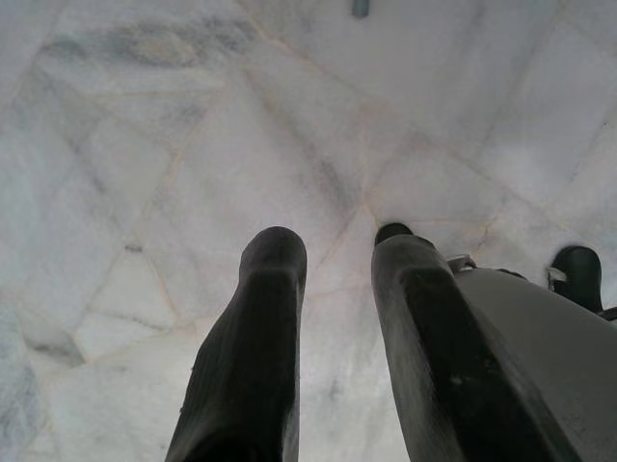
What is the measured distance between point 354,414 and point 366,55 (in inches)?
22.80

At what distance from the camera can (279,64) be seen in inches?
24.23

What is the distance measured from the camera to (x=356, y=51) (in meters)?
0.607

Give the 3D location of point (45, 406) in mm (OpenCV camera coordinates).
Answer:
(-479, 321, 707)

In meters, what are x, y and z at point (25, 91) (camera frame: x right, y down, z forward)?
(-0.477, -0.230, 0.654)

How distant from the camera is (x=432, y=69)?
0.601 metres

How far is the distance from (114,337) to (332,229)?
1.390ft

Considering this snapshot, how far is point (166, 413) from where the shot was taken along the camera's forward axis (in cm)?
69.0

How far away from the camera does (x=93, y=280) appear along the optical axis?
67.6cm

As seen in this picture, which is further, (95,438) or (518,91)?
(95,438)

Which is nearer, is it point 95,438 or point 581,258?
point 581,258

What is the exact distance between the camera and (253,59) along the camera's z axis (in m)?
0.618

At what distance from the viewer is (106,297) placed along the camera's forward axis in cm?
67.7

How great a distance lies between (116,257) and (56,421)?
1.077 feet

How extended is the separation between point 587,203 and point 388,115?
0.329m

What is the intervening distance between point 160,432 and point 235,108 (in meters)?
0.579

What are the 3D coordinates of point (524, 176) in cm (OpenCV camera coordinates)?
(32.4, -8.0, 59.6)

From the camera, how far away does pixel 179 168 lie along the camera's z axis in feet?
2.113

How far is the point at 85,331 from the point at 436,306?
0.765m

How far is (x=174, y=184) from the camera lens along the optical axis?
0.647 m
